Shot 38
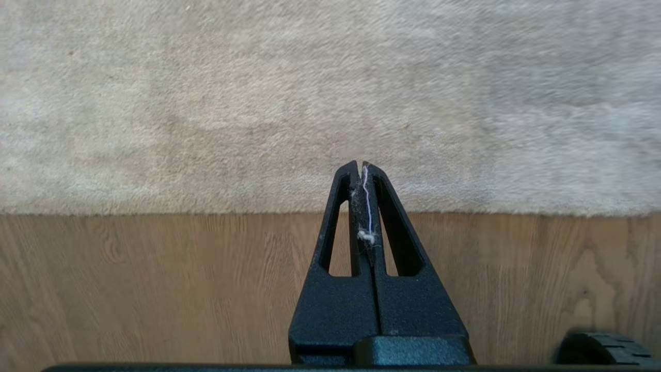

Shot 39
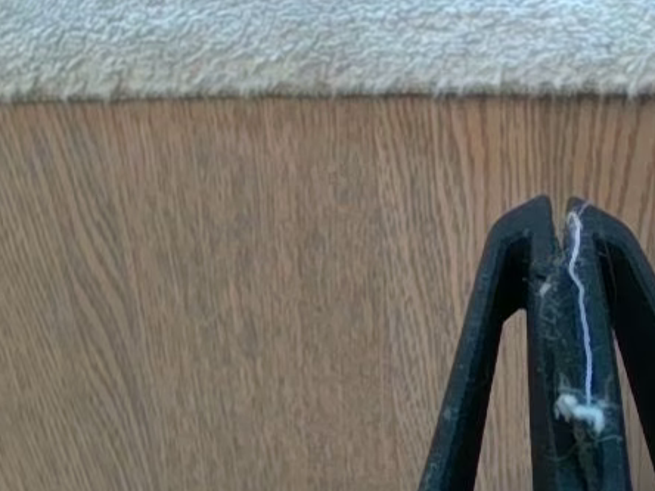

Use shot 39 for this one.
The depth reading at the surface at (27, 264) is 50.2 centimeters.
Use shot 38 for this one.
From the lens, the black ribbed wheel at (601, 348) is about 41.9 centimeters away.
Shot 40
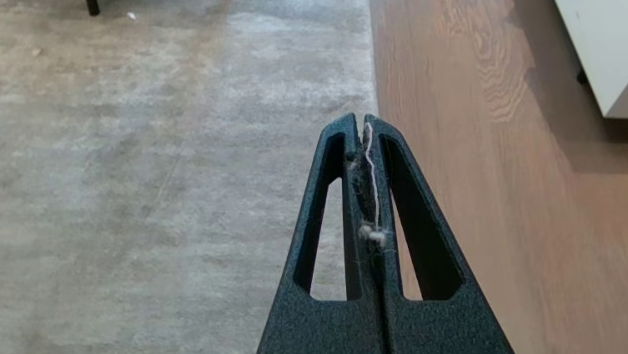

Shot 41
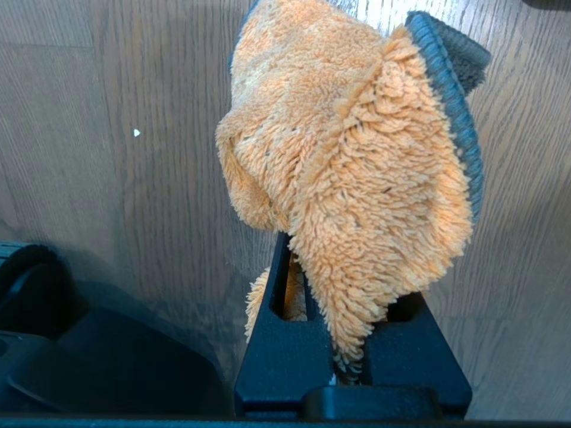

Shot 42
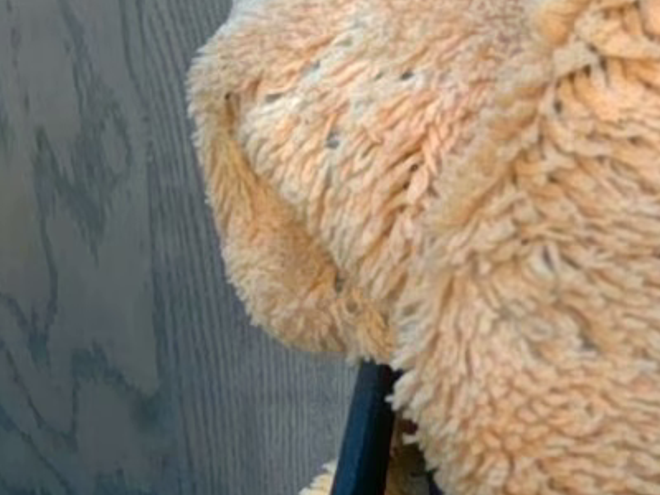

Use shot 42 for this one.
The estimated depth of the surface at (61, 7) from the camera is 41.3 centimeters.
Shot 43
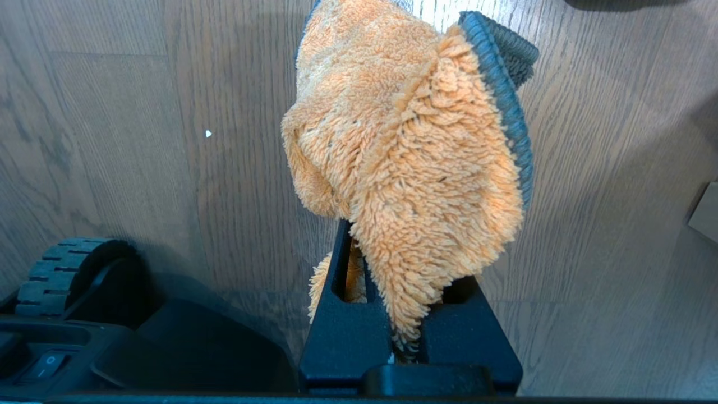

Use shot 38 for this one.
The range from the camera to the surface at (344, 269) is 47.6 centimeters.
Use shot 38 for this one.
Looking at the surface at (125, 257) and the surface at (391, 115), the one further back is the surface at (125, 257).
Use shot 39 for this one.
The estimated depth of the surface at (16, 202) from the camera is 48.9 centimeters.
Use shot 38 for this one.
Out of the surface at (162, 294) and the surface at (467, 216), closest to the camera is the surface at (467, 216).
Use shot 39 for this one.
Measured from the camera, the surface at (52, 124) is 47.0 centimeters away.
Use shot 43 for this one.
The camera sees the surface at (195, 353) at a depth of 40.4 centimeters.
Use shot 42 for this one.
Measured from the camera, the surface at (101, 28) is 41.5 centimeters away.
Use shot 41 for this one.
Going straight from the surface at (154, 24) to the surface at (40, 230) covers 28.9 centimeters.
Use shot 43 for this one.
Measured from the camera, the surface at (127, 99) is 40.0 centimeters away.
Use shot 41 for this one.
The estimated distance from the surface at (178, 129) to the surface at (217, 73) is 7.4 centimeters.
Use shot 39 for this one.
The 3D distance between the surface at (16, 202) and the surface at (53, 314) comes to 6.0 centimeters.
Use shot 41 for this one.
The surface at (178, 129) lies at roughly 41.2 centimeters from the camera.
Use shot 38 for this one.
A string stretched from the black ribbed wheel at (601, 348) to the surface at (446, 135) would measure 33.1 centimeters.
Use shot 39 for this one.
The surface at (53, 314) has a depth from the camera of 51.0 centimeters.
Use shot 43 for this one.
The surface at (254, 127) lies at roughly 41.0 centimeters from the camera.
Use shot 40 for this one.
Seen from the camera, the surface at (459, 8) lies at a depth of 153.6 centimeters.
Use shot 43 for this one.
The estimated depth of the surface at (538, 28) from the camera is 36.2 centimeters.
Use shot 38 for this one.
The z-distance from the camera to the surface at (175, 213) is 46.9 centimeters.
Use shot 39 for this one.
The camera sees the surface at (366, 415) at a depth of 50.1 centimeters.
